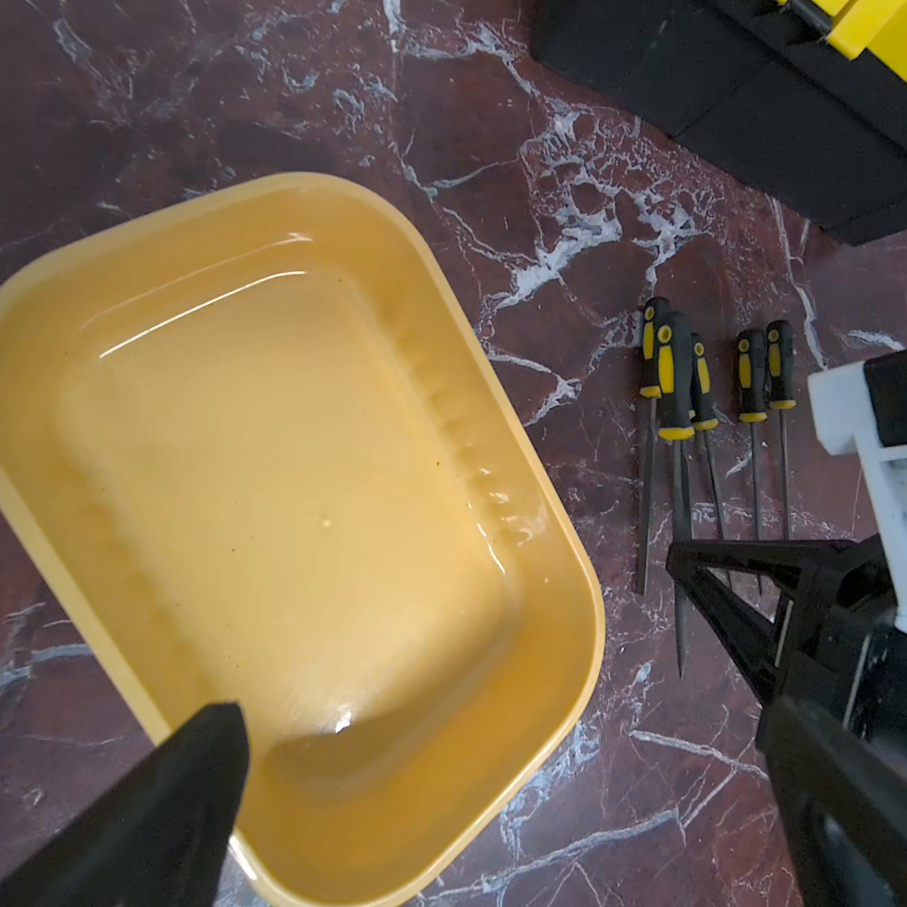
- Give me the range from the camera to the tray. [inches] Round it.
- ~10 inches.
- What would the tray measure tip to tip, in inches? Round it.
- ~10 inches.
